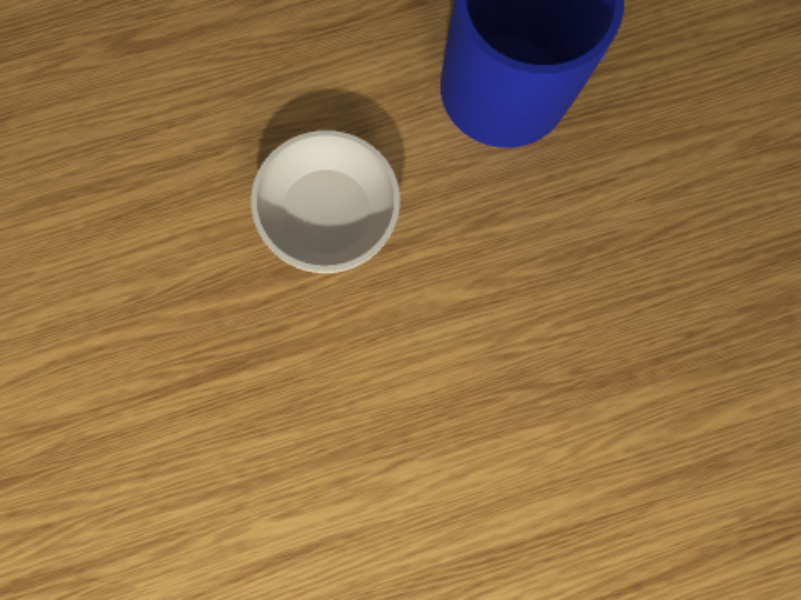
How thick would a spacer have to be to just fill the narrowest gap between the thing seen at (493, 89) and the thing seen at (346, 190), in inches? roughly 2.3 inches
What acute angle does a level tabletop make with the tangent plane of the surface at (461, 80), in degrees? roughly 89 deg
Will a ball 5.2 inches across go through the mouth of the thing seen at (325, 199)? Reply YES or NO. NO
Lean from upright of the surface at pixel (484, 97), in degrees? roughly 1 deg
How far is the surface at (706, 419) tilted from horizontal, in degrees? roughly 0 deg
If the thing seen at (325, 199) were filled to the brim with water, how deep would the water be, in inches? roughly 0.9 inches
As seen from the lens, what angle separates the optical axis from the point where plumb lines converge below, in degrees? roughly 14 deg
